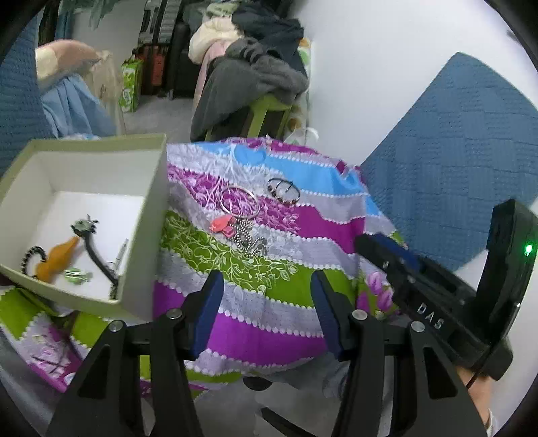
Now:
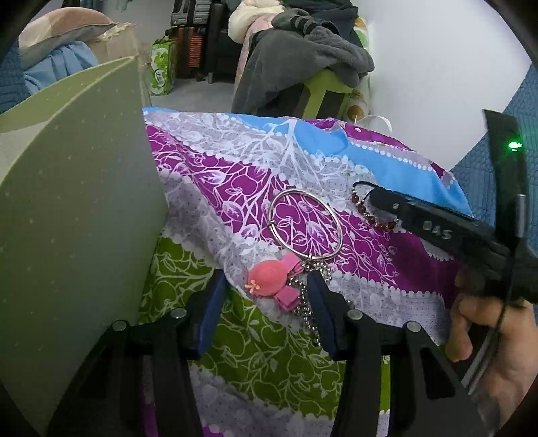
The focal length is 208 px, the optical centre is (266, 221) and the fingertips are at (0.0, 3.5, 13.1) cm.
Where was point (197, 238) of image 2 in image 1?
[184, 209]
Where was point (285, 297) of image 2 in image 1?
[227, 230]
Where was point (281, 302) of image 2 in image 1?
[225, 232]
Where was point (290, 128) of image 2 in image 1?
[231, 151]
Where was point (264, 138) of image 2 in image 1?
[216, 159]
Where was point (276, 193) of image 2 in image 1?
[222, 188]
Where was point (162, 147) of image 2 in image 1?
[165, 167]
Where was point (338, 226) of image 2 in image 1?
[257, 203]
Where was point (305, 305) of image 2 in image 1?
[238, 237]
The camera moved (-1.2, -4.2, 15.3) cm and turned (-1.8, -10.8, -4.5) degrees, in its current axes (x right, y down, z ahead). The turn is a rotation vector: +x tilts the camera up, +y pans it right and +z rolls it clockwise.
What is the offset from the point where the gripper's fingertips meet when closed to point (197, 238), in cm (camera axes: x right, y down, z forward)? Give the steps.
Same point in image 1: (184, 209)
Lens distortion: too large to triangulate
Depth: about 11.9 cm
Right of the camera: about -4.1 cm
Down from the camera: about 1.0 cm
From the fingertips = (right, down, depth) - fingertips = (-4.1, 1.0, 11.9) - (0.0, 3.5, 13.1) = (-4.1, -2.5, -1.2) cm
Is that point where the fingertips would close? no
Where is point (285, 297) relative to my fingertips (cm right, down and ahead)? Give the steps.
Same point in image 1: (227, 230)
Lens distortion: small
With the camera's turn undone = (227, 230) rotated by (1.8, 10.8, 4.5) degrees = (266, 222)
Parallax in y = 222 - 297 = -75 px
Pixels from centre = 222 - 221 = 1 px
Depth = (focal length * move down - pixels from centre * move ahead) / parallax = (208 * (-4.2) - 1 * 15.3) / (-75) = (-873.6 - 15.3) / (-75) = -888.9 / (-75) = 11.9 cm
Right of the camera: about 1.1 cm
Down from the camera: about 4.6 cm
From the fingertips = (right, down, depth) - fingertips = (1.1, 4.6, 11.9) - (0.0, 3.5, 13.1) = (1.1, 1.1, -1.2) cm
Is that point where the fingertips would close? yes
